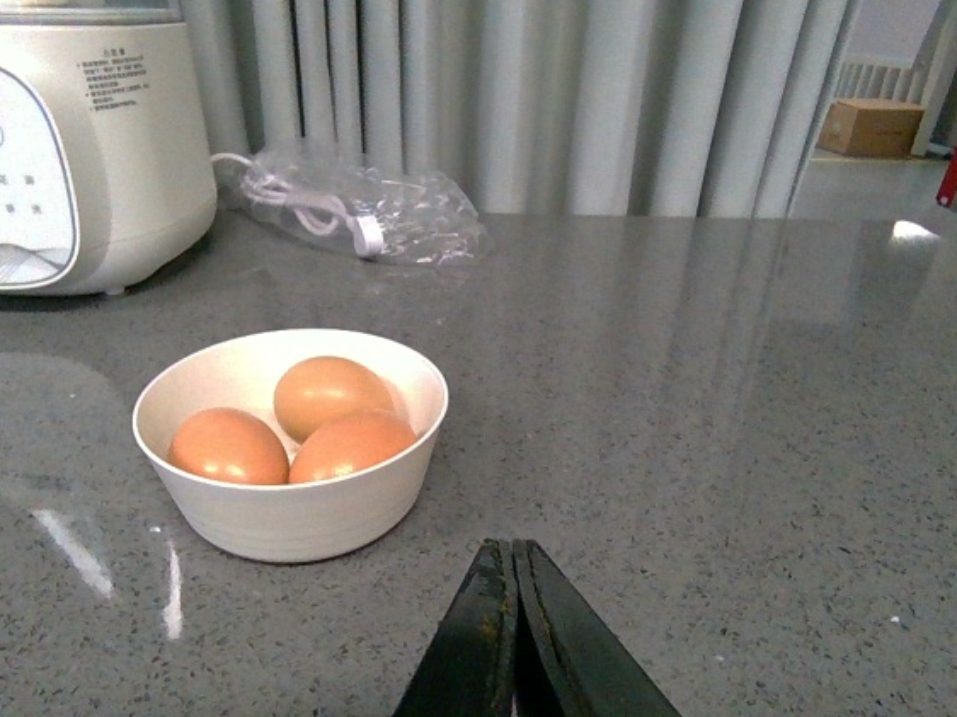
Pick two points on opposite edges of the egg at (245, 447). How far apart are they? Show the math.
True size ~ 4.3 cm
Edge pixels: (175, 434), (287, 456)
Size in the image = sqrt((287 - 175)**2 + (456 - 434)**2) = 114 px
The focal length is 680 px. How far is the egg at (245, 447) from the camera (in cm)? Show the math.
Depth = focal length * true size / size in the image = 680 * 4.3 / 114 = 25.6 cm
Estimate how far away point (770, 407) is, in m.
0.353
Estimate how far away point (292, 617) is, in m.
0.228
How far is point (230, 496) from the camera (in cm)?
21.5
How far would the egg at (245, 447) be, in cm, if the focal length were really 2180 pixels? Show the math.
Depth = focal length * true size / size in the image = 2180 * 4.3 / 114 = 82.2 cm
